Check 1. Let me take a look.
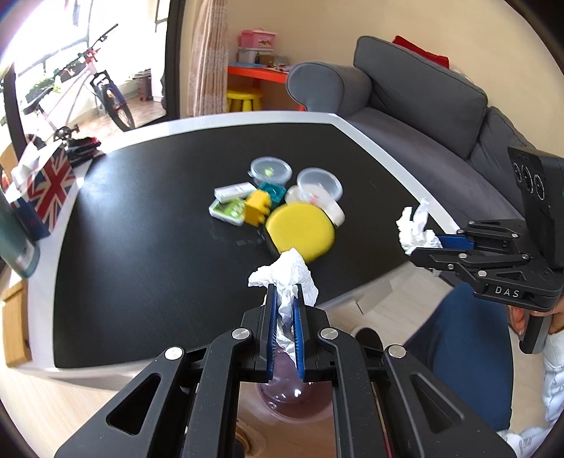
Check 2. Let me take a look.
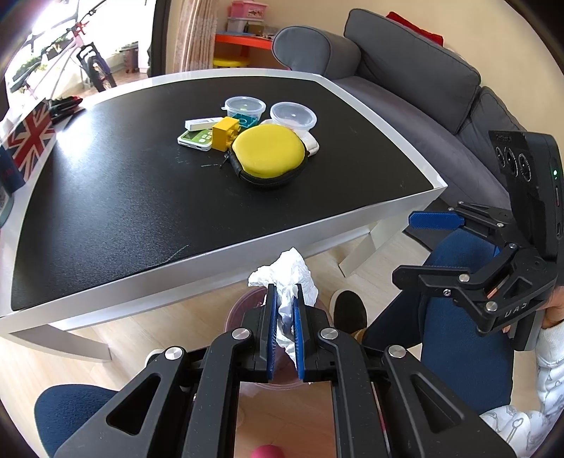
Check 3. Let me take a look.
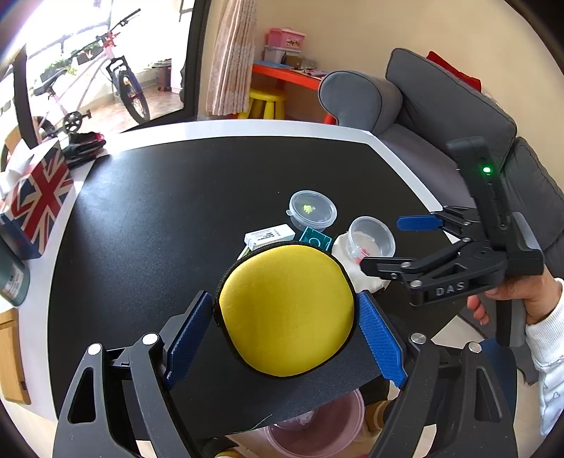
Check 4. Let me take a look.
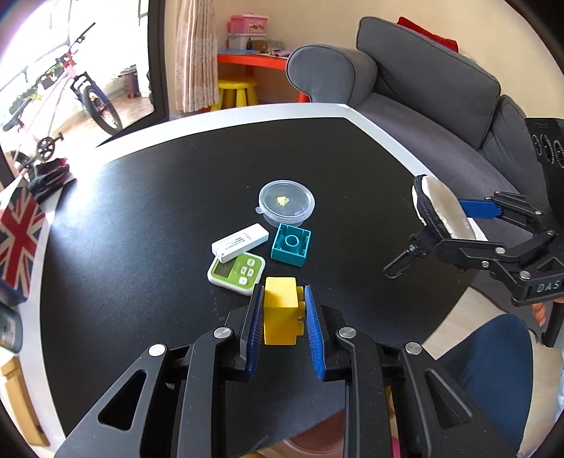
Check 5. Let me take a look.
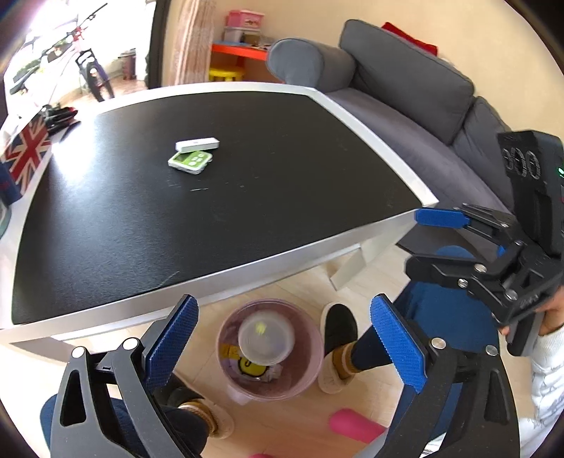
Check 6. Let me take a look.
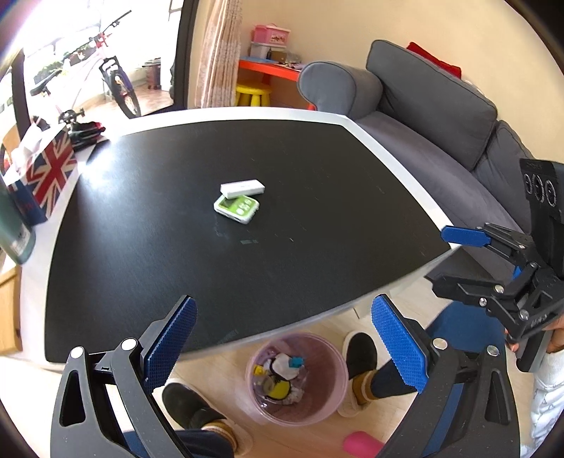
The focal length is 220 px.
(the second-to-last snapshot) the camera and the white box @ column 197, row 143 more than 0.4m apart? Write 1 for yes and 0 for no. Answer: 0
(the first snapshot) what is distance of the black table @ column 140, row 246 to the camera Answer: around 0.22m
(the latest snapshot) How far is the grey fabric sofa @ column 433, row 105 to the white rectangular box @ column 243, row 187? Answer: around 1.11m
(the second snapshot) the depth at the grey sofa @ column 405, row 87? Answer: around 0.78m
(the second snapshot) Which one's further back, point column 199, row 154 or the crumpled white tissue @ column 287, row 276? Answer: point column 199, row 154
